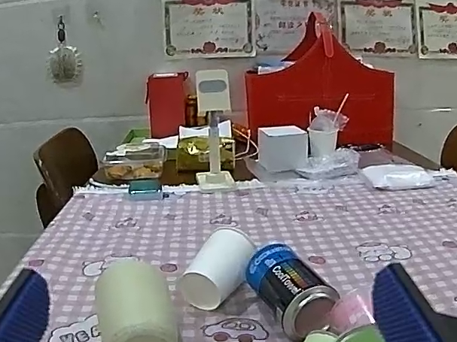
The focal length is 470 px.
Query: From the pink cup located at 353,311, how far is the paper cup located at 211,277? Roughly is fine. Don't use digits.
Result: sixteen centimetres
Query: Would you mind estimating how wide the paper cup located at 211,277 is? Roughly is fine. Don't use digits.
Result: six centimetres
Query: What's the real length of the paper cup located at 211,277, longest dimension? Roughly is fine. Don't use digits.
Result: ten centimetres
